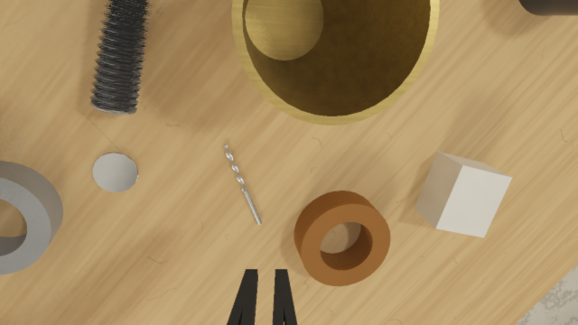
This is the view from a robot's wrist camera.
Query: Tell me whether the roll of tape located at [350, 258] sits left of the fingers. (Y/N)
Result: N
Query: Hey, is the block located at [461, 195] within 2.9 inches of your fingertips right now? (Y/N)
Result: N
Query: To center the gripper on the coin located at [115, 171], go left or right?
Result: The coin located at [115, 171]? left.
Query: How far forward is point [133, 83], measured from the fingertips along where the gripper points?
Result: Point [133, 83] is 62 millimetres ahead.
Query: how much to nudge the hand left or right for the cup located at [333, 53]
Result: For the cup located at [333, 53]: 28 millimetres to the right.
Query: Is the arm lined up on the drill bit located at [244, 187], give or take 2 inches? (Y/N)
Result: Y
